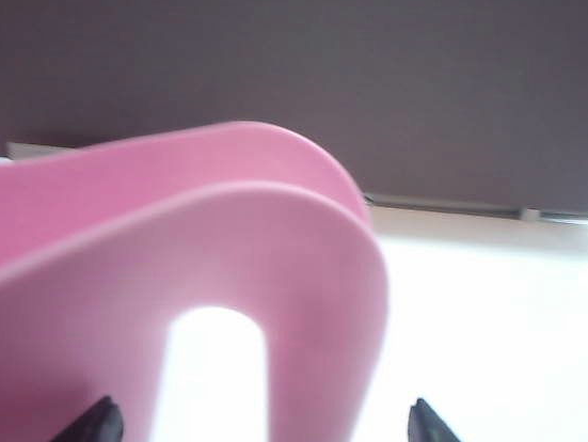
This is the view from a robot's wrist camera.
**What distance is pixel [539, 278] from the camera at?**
I'd estimate 52.5 cm.

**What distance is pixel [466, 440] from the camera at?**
I'd estimate 31.0 cm.

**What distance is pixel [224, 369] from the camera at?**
I'd estimate 35.4 cm.

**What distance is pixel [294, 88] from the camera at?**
I'd estimate 60.3 cm.

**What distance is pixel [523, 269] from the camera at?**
I'd estimate 54.1 cm.

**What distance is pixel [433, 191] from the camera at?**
I'd estimate 66.0 cm.

